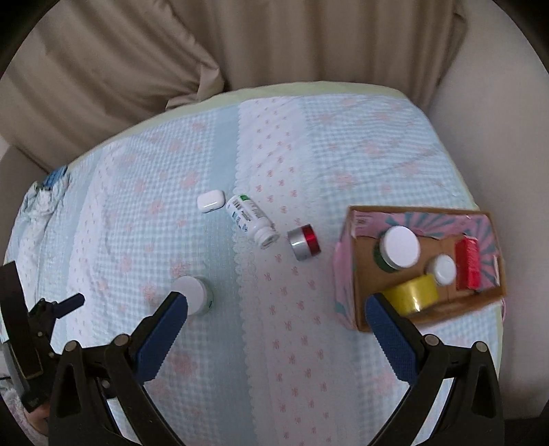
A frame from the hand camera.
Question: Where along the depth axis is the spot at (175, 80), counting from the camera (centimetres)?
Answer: 54.1 centimetres

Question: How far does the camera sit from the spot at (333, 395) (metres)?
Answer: 0.267 metres

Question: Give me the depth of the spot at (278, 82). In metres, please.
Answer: 0.629 metres

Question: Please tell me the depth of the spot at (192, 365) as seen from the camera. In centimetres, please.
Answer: 31.1 centimetres

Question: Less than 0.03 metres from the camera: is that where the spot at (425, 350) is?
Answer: no

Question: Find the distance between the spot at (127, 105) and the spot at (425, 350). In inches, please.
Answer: 43.0 inches

